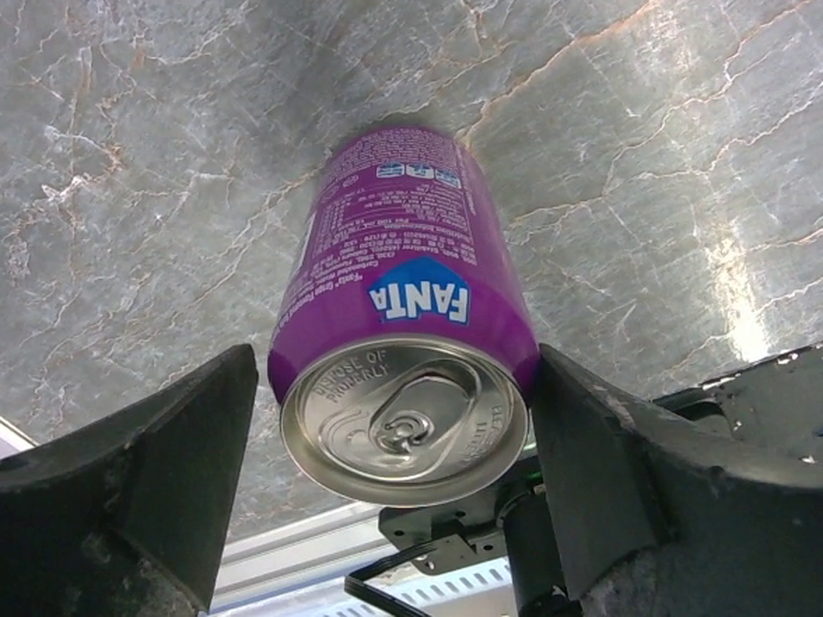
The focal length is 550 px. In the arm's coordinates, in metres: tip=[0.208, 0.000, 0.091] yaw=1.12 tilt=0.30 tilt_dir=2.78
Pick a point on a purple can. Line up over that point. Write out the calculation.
Purple can: at (403, 361)
Going straight down, the gripper lands at: (389, 350)
Gap right in the image ~ 0.004 m
Gap up in the image ~ 0.023 m, after correcting for the viewing angle (in raw pixels, the point is below the landing spot)
Image right, in the arm's axes = (cos(yaw), sin(yaw)) = (cos(1.12), sin(1.12)) = (0.436, 0.900)
Image up, in the arm's axes = (-sin(yaw), cos(yaw)) = (-0.900, 0.436)
Move = gap right * image right + gap up * image up = 0.004 * (0.436, 0.900) + 0.023 * (-0.900, 0.436) = (-0.019, 0.014) m
Target = tip + move = (0.208, 0.000) + (-0.019, 0.014) = (0.189, 0.014) m
Length of the move = sqrt((-0.019)**2 + 0.014**2) = 0.024 m
Lined up already (within 0.02 m)? 0.024 >= 0.02, so no
